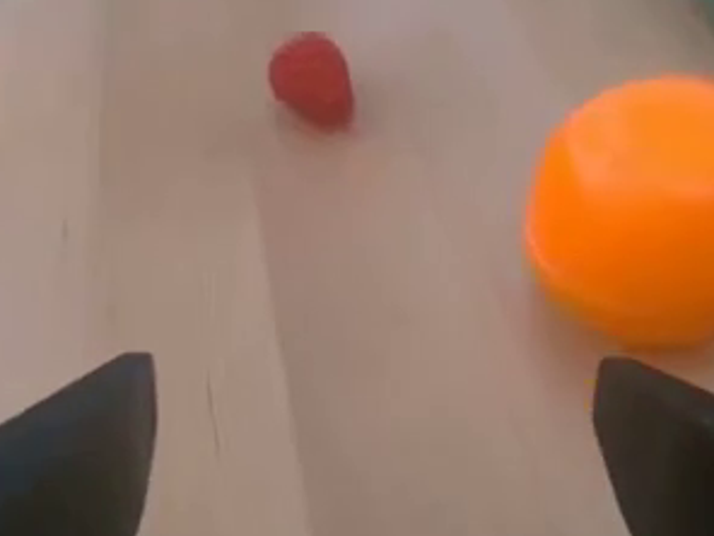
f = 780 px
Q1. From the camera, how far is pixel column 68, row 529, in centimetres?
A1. 7 cm

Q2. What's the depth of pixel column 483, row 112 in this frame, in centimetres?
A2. 23 cm

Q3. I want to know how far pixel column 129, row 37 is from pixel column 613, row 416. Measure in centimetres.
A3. 24 cm

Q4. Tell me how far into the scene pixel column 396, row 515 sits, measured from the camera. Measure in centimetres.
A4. 16 cm

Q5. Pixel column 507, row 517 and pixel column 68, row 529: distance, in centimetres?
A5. 11 cm

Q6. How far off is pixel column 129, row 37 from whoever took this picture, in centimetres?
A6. 29 cm

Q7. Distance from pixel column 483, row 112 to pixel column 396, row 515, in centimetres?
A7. 12 cm

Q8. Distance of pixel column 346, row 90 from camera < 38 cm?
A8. Yes

